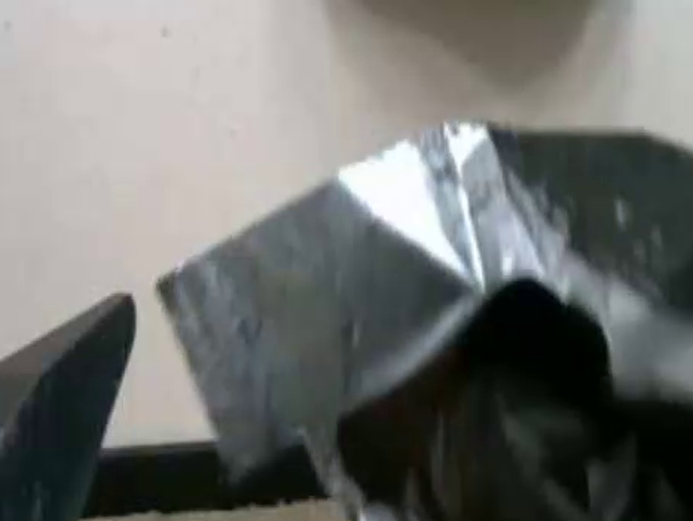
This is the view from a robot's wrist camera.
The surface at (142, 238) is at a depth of 747 millimeters.
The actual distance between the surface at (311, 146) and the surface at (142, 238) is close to 186 millimeters.
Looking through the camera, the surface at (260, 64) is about 704 millimeters away.
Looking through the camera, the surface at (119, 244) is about 747 millimeters away.
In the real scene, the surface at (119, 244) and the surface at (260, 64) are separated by 201 millimeters, point to point.
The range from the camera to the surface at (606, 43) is 742 millimeters.
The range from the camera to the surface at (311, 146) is 736 millimeters.
